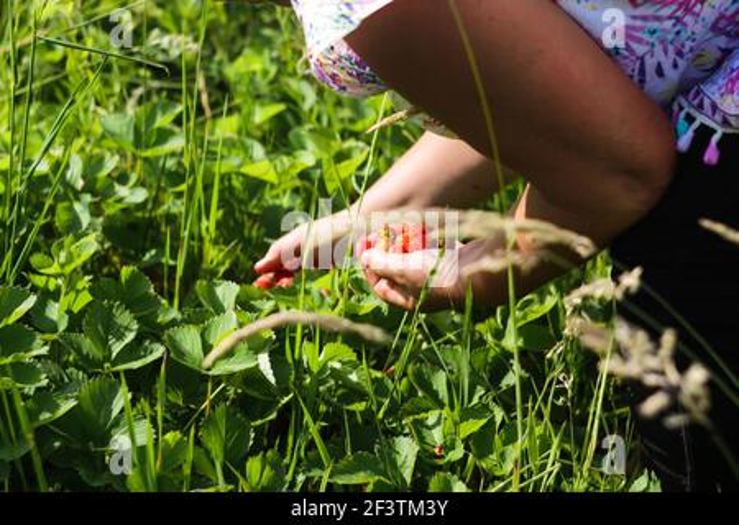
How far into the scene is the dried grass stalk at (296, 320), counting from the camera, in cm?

Estimated at 163.2 centimeters.

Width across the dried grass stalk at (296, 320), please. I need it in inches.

Looks like 0.4 inches.

